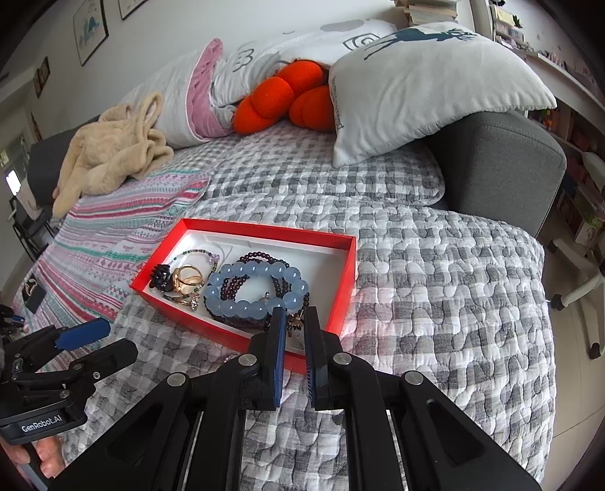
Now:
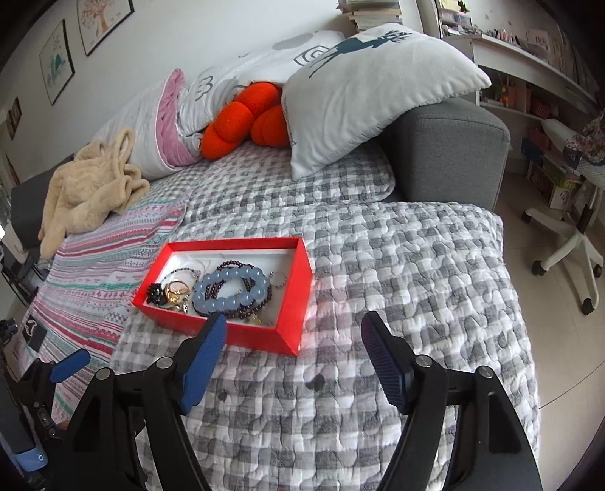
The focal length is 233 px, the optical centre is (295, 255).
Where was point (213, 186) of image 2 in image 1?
[243, 161]
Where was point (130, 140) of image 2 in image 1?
[158, 105]
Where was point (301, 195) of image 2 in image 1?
[343, 185]
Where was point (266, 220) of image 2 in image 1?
[302, 206]
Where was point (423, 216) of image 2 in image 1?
[477, 232]
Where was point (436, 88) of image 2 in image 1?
[504, 96]
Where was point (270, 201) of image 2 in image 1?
[306, 185]
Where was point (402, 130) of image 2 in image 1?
[462, 133]
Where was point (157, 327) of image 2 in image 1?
[158, 315]
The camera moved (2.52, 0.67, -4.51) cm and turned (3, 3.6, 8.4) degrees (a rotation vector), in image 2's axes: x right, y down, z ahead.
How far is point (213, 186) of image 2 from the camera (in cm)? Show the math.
In image 1: (243, 161)
Lens distortion: too large to triangulate
Depth ≈ 51.6 cm
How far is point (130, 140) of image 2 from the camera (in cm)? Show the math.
In image 1: (158, 105)
Lens distortion: too large to triangulate
Depth ≈ 67.1 cm
